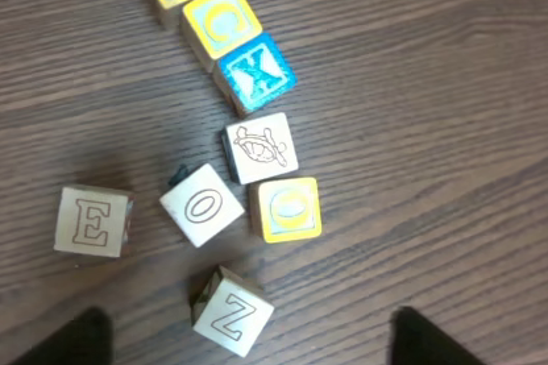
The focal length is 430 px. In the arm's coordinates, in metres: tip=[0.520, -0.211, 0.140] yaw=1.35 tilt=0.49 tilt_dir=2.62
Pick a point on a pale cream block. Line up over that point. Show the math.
Pale cream block: at (94, 211)
Where the gripper would land: (201, 243)
Offset right in the image ≈ -0.051 m
Offset up in the image ≈ 0.019 m
Image right, in the arm's axes = (cos(yaw), sin(yaw)) = (cos(1.35), sin(1.35)) = (0.219, 0.976)
Image up, in the arm's axes = (-sin(yaw), cos(yaw)) = (-0.976, 0.219)
Move = offset right * image right + offset up * image up = -0.051 * (0.219, 0.976) + 0.019 * (-0.976, 0.219) = (-0.030, -0.046) m
New position = tip + move = (0.520, -0.211) + (-0.030, -0.046) = (0.490, -0.257) m
Length of the move = sqrt((-0.030)^2 + (-0.046)^2) = 0.055 m
Already lined up (within 0.02 m)? 0.055 >= 0.02, so no
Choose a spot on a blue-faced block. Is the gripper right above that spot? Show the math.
Blue-faced block: at (252, 74)
Where the gripper would land: (201, 243)
Offset right in the image ≈ 0.022 m
Offset up in the image ≈ 0.086 m
Image right, in the arm's axes = (cos(yaw), sin(yaw)) = (cos(1.35), sin(1.35)) = (0.219, 0.976)
Image up, in the arm's axes = (-sin(yaw), cos(yaw)) = (-0.976, 0.219)
Move = offset right * image right + offset up * image up = 0.022 * (0.219, 0.976) + 0.086 * (-0.976, 0.219) = (-0.079, 0.040) m
New position = tip + move = (0.520, -0.211) + (-0.079, 0.040) = (0.441, -0.171) m
Length of the move = sqrt((-0.079)^2 + 0.040^2) = 0.089 m
Lined up (within 0.02 m)? 0.089 >= 0.02, so no
